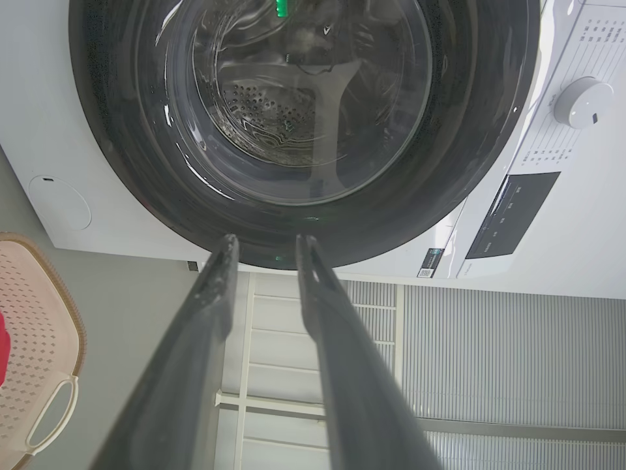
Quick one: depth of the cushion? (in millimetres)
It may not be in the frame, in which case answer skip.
skip

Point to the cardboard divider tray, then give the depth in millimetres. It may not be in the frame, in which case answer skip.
skip

Locate the basket and estimate the distance from the camera (millimetres). It may not be in the frame, in which case answer skip.
(34, 294), 447 millimetres

